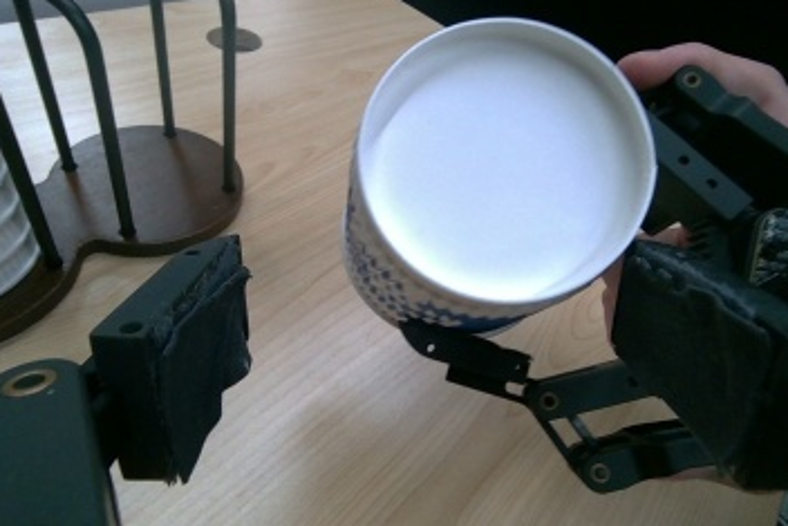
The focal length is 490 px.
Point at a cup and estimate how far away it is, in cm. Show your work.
Position in the image: (502, 166)
Edges: (351, 158), (649, 194)
Size in the image = √((649 − 351)² + (194 − 158)²) = 300 px
Actual size ≈ 6.1 cm
Distance from the camera = focal length × actual size ÷ size in the image = 490 × 6.1 ÷ 300 = 10.0 cm
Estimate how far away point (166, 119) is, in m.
0.31
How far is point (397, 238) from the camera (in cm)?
10.0
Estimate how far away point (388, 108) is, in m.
0.10
